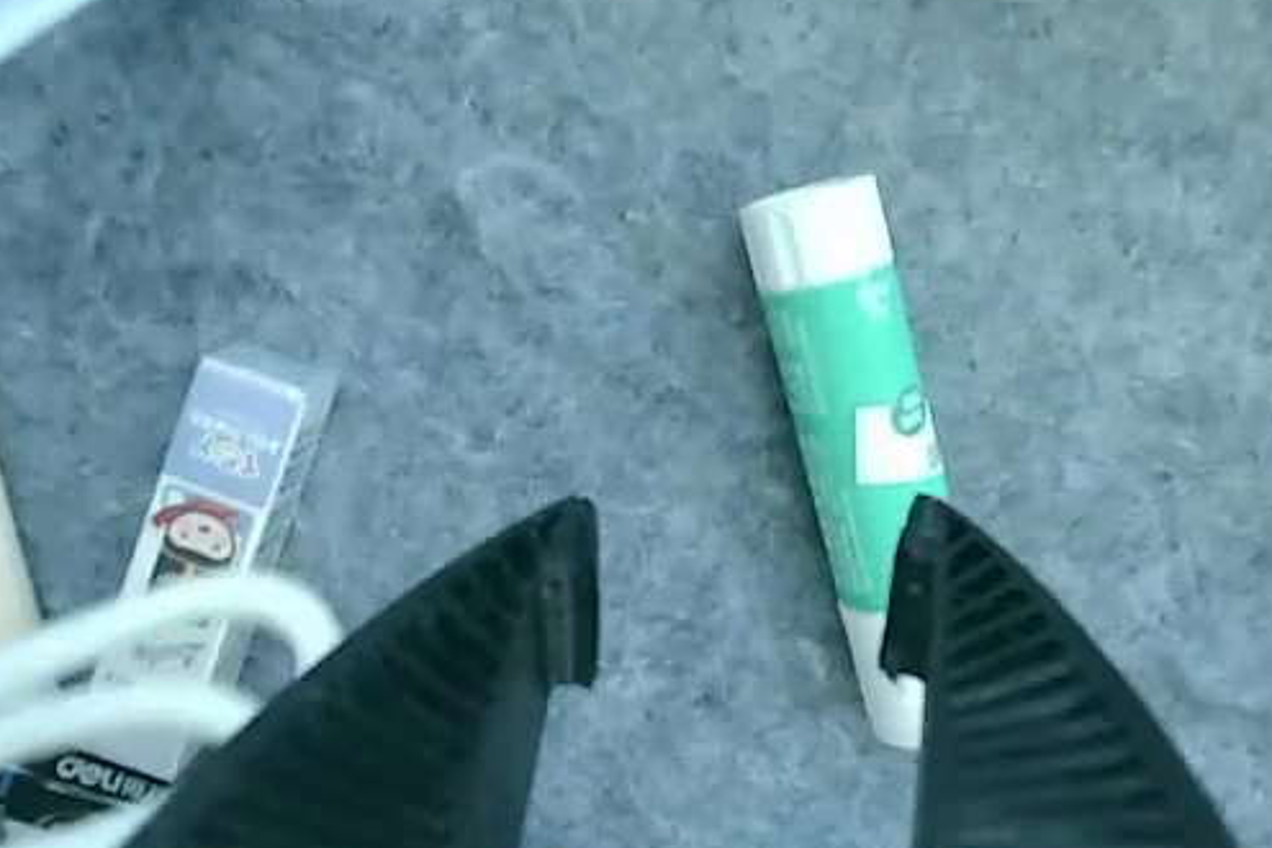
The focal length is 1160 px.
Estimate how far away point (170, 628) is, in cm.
16.1
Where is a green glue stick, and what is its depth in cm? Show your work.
Location: (818, 240)
Edges: (807, 478), (937, 447)
Apparent size = √((937 − 807)² + (478 − 447)²) = 134 px
Actual size ≈ 1.9 cm
Depth = focal length × actual size ÷ apparent size = 1160 × 1.9 ÷ 134 = 16.4 cm
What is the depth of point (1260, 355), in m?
0.182
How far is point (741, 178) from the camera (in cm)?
17.4
